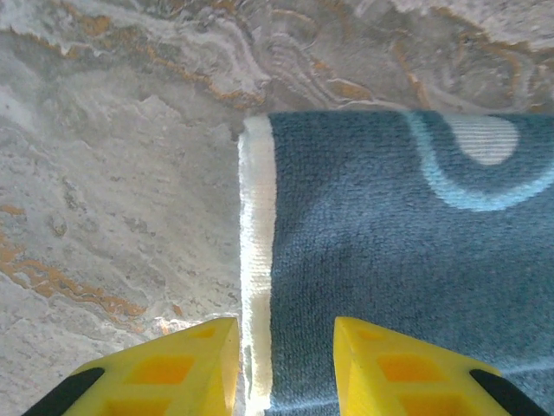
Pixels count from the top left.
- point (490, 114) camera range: 5.0 inches
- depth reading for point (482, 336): 4.7 inches
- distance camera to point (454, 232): 4.4 inches
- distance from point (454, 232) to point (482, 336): 1.6 inches
